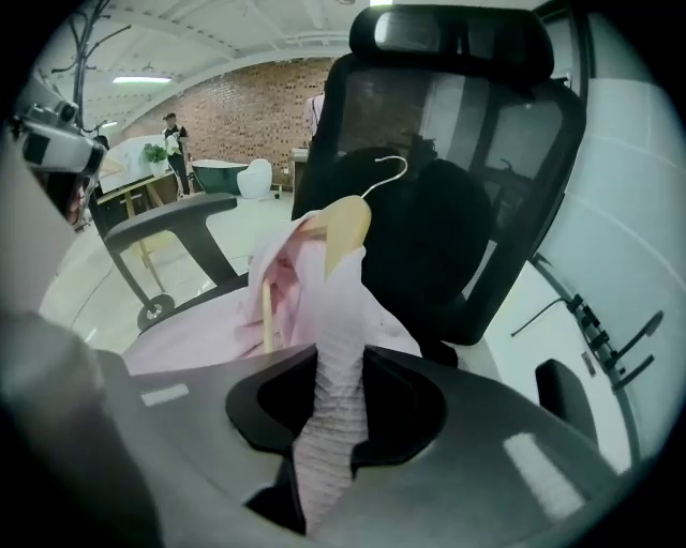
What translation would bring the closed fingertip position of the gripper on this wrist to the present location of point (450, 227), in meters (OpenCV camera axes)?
(0.174, -0.115, 0.112)

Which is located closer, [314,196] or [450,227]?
[450,227]

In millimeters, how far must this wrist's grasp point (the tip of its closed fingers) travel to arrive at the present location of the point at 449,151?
296

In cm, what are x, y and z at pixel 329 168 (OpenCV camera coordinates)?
(-2.4, -20.1, 29.9)

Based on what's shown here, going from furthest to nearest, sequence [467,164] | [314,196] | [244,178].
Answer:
[244,178] > [314,196] > [467,164]

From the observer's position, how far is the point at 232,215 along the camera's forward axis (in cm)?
183.1

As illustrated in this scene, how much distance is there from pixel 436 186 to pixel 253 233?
1.695m

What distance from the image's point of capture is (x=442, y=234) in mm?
228

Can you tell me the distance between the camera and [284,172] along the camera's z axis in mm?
2689

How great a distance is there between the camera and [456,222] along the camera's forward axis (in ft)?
0.696

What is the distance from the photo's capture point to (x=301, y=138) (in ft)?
7.527

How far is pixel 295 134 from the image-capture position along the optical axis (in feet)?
7.376

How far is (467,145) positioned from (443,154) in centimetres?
4.2

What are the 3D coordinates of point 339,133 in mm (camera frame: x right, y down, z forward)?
(-5, -270, 271)

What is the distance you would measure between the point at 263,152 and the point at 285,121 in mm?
704

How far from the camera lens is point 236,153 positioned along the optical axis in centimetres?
246.9

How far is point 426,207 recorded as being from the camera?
22.9 cm

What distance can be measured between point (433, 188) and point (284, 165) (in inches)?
125.58

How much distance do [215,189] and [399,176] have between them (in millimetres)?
3448

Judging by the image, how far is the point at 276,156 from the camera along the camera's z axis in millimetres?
2509

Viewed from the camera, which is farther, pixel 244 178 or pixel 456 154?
pixel 244 178

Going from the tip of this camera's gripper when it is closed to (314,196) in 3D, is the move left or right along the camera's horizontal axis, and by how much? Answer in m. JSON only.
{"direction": "left", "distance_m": 0.051}

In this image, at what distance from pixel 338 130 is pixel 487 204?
30.1 centimetres

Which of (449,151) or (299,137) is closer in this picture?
(449,151)

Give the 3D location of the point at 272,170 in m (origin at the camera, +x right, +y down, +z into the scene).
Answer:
(-1.297, -1.832, 2.669)

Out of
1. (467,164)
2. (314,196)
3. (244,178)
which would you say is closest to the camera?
(467,164)
